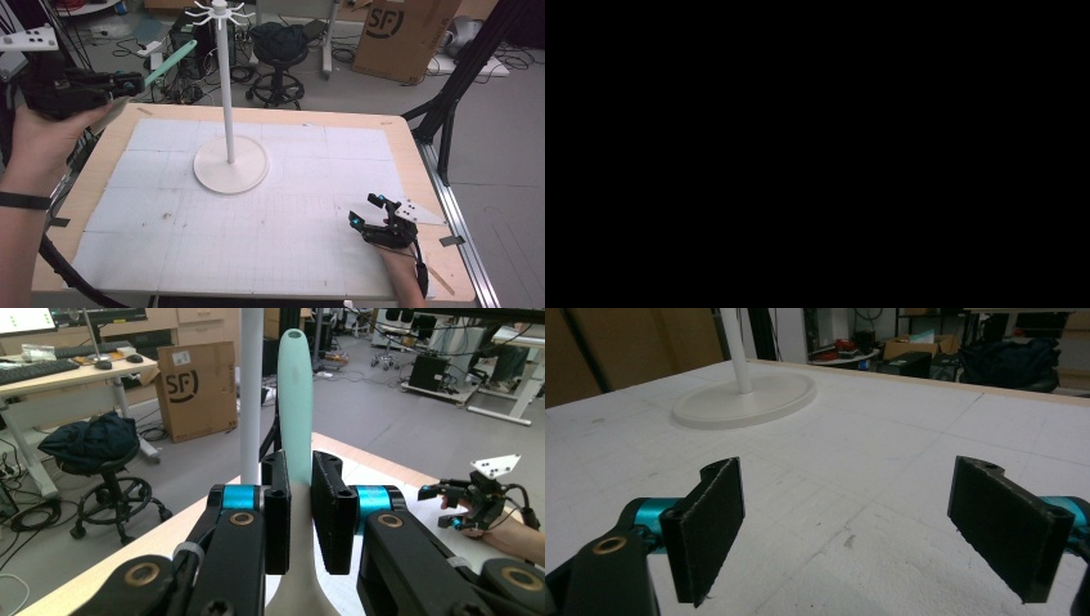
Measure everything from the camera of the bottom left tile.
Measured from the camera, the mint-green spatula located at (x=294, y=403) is 0.12 meters away.
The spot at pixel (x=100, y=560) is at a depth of 1.25 meters.
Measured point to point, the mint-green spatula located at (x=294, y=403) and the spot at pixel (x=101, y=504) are 1.65 meters apart.
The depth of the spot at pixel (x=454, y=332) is 3.09 meters.
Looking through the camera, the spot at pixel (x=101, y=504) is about 1.47 meters away.
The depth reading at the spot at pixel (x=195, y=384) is 1.95 meters.
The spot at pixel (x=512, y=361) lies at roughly 3.34 meters from the camera.
